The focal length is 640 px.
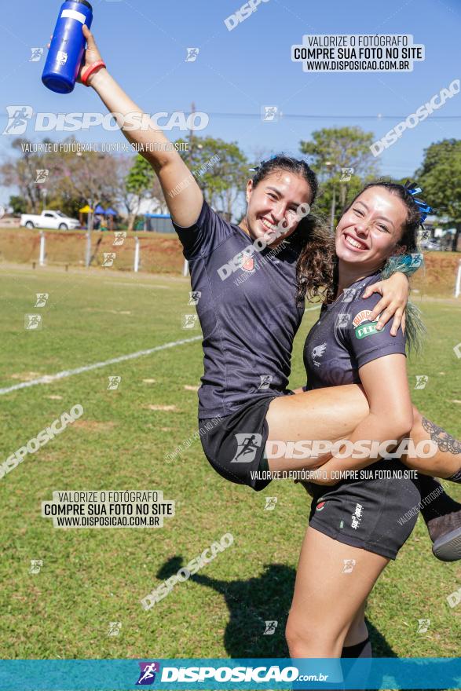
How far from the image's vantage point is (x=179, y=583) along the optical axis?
3.95 metres

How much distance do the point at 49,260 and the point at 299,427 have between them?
128 ft

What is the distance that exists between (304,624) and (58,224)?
50438mm

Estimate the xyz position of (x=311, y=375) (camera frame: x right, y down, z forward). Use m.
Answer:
(0.33, 0.12, 2.63)

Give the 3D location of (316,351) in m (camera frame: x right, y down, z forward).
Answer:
(0.34, 0.02, 2.54)

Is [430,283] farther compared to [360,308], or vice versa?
[430,283]

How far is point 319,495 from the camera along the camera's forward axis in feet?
8.71

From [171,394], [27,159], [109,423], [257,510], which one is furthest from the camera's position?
[27,159]

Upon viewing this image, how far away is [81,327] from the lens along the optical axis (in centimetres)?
1401

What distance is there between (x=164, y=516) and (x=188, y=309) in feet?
47.5

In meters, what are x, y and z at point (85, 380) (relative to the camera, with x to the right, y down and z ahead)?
(-2.04, 0.49, 9.09)

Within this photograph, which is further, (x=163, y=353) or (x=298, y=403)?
(x=163, y=353)

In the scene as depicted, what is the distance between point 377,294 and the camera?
2383 mm

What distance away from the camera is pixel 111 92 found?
252cm

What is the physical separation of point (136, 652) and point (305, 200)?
2.39 m

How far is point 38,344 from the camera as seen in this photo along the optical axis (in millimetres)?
11742

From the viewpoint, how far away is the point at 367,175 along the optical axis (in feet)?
116

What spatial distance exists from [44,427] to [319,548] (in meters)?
5.00

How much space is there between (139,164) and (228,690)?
54.2m

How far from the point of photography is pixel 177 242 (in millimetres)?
39688

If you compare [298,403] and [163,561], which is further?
[163,561]

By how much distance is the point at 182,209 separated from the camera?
2.57 m

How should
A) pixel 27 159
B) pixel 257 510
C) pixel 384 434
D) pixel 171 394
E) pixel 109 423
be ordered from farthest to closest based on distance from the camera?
pixel 27 159, pixel 171 394, pixel 109 423, pixel 257 510, pixel 384 434
